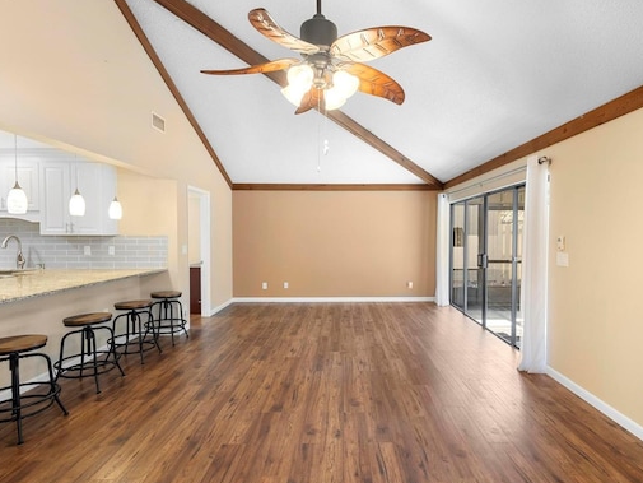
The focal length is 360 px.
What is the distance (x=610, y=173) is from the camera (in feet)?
8.87

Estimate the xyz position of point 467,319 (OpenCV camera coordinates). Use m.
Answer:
(2.52, 1.33, 5.95)

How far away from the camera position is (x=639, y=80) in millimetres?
2341

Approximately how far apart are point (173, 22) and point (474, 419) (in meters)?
4.94

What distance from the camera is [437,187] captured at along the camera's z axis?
7.36 m

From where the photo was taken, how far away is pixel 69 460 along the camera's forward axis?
241 cm

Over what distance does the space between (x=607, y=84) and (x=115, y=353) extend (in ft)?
16.6

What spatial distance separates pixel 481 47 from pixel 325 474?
3.33 metres

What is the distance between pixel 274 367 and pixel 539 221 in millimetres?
3195

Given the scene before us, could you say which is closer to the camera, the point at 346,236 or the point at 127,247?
the point at 127,247

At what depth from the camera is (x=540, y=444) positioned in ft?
7.68

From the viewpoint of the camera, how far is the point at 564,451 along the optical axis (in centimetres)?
225

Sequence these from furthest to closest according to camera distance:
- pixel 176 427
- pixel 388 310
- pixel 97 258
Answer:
1. pixel 388 310
2. pixel 97 258
3. pixel 176 427

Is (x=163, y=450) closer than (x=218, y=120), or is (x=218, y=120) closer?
(x=163, y=450)

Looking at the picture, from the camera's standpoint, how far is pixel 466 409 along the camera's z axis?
2.85 metres

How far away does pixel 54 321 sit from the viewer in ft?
12.5

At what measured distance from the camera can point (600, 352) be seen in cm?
280

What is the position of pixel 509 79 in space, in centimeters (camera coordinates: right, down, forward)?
(168, -144, 307)

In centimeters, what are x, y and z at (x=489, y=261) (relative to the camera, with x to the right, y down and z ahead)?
(262, 32, 538)

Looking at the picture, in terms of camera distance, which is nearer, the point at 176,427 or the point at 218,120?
the point at 176,427

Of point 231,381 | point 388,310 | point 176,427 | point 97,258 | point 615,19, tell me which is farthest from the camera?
point 388,310

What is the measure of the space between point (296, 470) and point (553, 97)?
3536mm

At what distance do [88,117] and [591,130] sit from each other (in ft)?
14.8
